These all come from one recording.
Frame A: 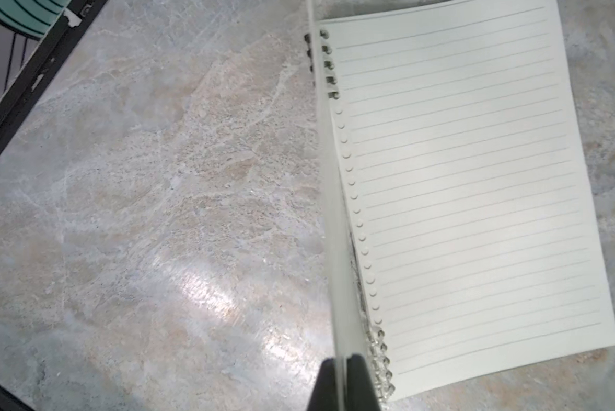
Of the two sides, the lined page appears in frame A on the right.
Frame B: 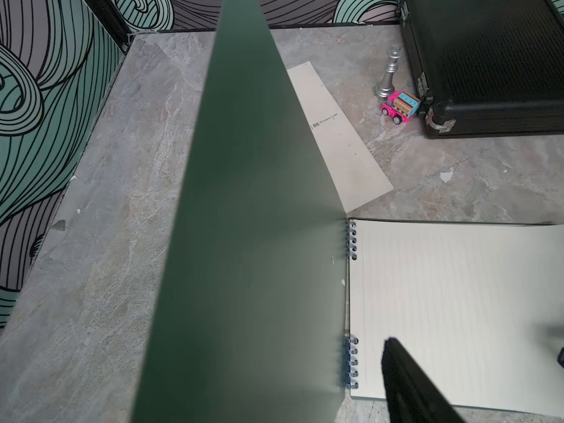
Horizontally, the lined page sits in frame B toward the right.
